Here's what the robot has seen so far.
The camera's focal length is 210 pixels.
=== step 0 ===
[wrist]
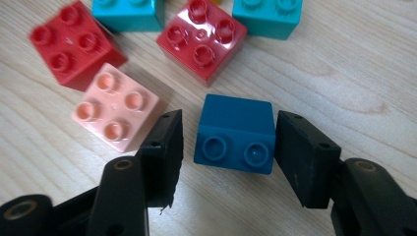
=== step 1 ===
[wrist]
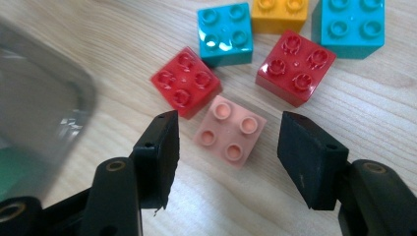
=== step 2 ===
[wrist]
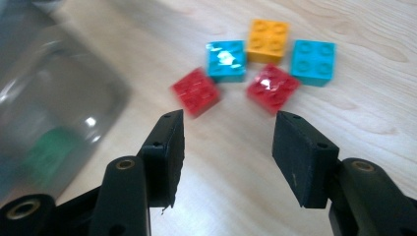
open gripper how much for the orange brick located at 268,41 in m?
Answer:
0.03
